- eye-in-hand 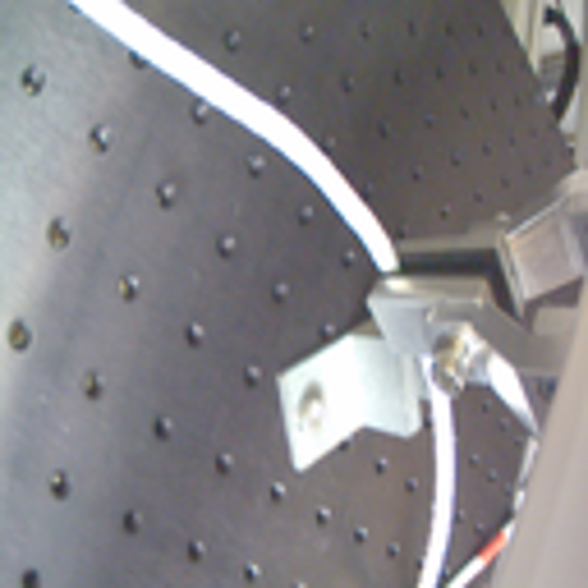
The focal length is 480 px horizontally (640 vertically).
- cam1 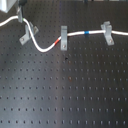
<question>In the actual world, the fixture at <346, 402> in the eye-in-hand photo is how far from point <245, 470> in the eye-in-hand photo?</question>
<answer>1.9 inches</answer>
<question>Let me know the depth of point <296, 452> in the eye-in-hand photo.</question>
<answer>6.9 inches</answer>
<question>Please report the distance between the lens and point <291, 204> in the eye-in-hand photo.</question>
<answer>7.0 inches</answer>
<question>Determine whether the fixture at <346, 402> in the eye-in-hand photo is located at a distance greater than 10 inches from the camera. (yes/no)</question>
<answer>no</answer>
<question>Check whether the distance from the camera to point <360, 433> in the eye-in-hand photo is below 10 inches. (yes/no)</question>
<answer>yes</answer>
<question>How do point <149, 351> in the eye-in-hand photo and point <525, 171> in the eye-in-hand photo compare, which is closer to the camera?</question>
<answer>point <149, 351> in the eye-in-hand photo</answer>
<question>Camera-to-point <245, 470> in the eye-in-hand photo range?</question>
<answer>6.5 inches</answer>
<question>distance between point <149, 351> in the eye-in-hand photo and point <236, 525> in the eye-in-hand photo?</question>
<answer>2.2 inches</answer>
